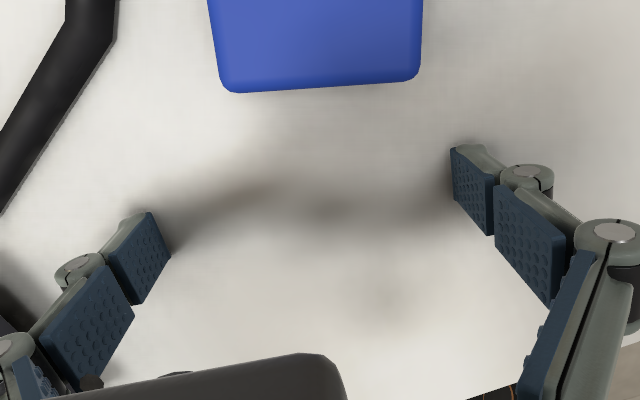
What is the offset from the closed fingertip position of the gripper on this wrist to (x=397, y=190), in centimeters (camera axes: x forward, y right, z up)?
(0.2, 4.1, 0.8)

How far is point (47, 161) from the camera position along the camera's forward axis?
0.165m

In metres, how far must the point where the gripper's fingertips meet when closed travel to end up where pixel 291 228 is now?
0.014

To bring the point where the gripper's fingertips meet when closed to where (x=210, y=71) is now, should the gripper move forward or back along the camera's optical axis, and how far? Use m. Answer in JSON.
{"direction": "back", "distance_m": 0.021}

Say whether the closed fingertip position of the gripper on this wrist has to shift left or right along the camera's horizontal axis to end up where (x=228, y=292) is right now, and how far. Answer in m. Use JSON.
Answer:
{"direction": "left", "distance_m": 0.037}

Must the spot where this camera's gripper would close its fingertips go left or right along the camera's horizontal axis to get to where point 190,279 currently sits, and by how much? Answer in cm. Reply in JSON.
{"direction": "left", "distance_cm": 5.5}

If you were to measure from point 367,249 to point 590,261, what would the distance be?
0.105 m

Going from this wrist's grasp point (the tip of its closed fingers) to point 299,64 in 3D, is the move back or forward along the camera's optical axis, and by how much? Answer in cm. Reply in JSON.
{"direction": "back", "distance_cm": 5.9}

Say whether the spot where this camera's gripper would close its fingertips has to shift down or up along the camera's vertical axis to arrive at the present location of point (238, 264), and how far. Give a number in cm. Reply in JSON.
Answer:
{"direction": "down", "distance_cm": 2.7}

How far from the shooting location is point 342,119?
161 mm

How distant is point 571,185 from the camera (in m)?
0.176

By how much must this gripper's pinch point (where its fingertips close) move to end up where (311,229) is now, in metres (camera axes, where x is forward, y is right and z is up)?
(0.009, 0.003, -0.010)

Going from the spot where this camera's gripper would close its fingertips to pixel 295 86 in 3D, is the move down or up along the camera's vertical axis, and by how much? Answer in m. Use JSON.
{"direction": "up", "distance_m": 0.037}

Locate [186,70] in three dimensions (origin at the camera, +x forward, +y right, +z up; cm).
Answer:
(15.1, -5.0, 4.9)

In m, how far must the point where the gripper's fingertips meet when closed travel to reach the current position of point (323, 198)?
0.010

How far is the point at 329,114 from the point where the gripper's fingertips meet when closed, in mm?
41

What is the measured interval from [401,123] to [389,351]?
12.4 centimetres

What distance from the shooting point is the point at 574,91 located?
15.8cm

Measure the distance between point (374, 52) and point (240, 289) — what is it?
130mm

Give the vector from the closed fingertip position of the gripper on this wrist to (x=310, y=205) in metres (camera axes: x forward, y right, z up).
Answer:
(0.004, 0.003, 0.001)
